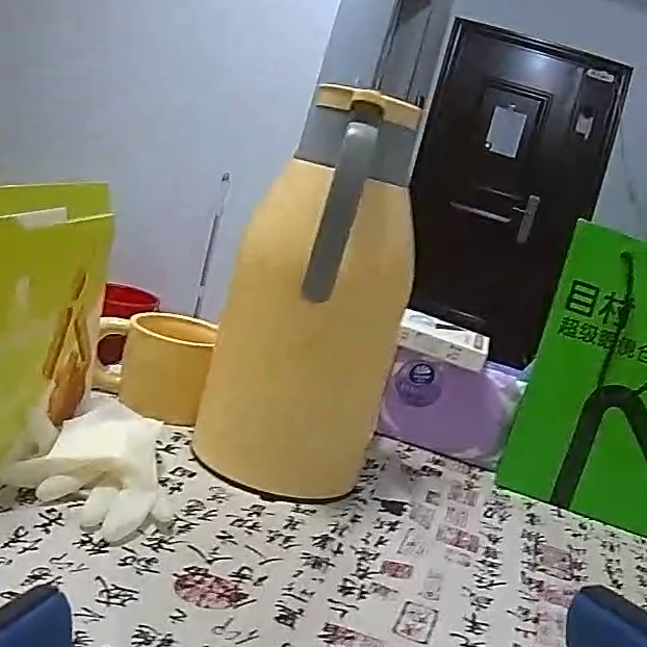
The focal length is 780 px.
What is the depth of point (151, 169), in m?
3.133
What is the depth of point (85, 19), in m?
3.045
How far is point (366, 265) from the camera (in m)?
0.571
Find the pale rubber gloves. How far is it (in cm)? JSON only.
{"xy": [107, 474], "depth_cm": 53.0}
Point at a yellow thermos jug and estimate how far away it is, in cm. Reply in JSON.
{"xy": [310, 334], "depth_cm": 58.0}
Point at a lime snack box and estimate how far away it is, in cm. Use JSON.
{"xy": [3, 344], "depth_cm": 45.8}
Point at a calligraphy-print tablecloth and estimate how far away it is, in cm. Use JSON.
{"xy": [378, 573], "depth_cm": 54.6}
